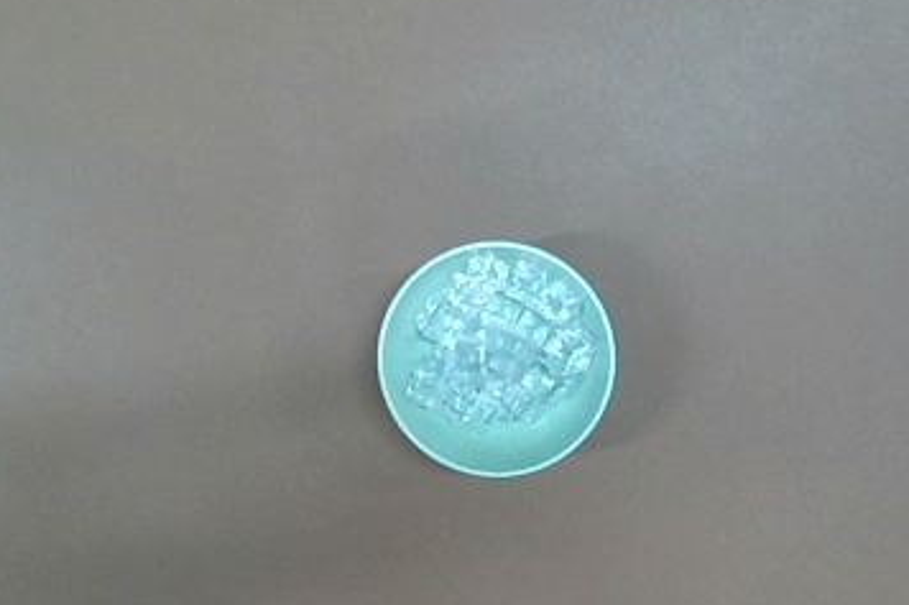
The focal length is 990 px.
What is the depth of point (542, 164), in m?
0.589
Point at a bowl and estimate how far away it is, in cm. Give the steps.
Position in the image: (596, 391)
Opposite edges: (379, 361), (616, 361)
Span in the image = 616 − 379 = 237 px
Physical span ≈ 13.9 cm
Depth = focal length × physical span ÷ span in the image = 990 × 13.9 ÷ 237 = 58.1 cm
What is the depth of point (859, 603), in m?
0.634
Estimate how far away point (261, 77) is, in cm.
58.8
